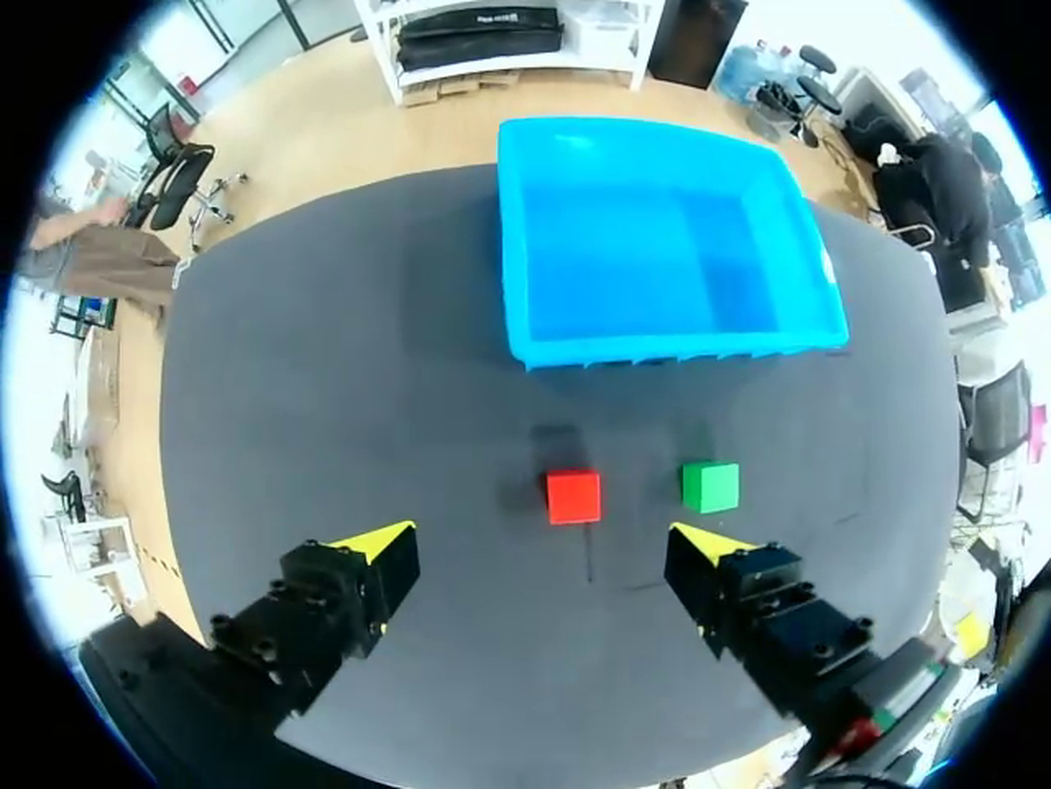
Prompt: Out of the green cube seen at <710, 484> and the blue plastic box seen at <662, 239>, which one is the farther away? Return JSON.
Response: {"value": "blue plastic box"}

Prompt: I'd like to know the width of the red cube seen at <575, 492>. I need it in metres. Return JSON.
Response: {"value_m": 0.031}

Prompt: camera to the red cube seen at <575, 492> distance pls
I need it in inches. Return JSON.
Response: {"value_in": 7.7}

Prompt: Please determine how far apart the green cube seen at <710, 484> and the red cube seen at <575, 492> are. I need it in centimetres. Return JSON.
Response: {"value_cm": 8.6}

